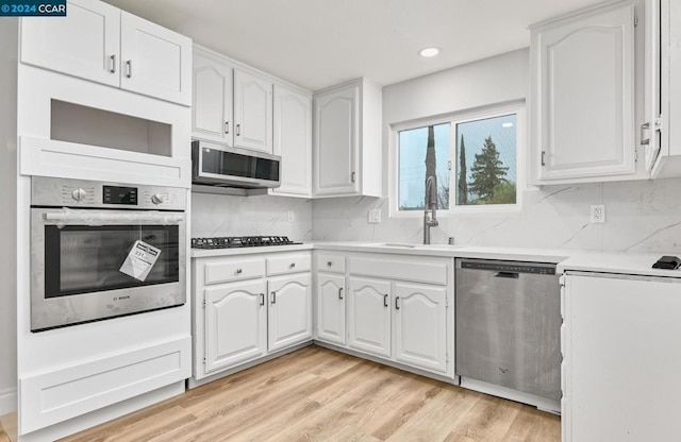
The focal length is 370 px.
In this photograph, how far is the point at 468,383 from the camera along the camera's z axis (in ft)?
8.02

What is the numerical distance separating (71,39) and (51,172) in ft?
2.23

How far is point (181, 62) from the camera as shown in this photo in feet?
7.54

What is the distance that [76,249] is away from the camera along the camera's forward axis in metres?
1.88

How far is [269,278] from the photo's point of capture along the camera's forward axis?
111 inches

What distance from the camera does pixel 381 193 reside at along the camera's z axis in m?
3.49

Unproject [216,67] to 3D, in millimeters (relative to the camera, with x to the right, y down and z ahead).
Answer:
(-927, -1150, 2781)

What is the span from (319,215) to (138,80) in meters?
2.16

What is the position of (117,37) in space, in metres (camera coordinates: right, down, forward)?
(-1.21, -1.00, 2.02)

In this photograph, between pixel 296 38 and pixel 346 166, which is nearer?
pixel 296 38

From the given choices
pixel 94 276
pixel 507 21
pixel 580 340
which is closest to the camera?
pixel 580 340

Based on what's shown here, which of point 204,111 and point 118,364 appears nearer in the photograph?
point 118,364

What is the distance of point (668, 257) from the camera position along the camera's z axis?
1613 millimetres

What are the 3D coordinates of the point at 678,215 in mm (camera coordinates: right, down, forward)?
(1944, -34, 2141)

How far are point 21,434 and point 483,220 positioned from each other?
299 cm

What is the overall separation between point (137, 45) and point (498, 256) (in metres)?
2.42

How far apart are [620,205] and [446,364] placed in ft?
4.87

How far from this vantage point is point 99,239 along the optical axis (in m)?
1.96

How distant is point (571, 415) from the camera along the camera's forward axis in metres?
1.64

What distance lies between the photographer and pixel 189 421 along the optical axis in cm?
202

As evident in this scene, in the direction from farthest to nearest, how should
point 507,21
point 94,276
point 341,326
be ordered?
point 341,326
point 507,21
point 94,276

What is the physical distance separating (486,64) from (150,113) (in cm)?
241

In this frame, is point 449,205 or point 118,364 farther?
point 449,205
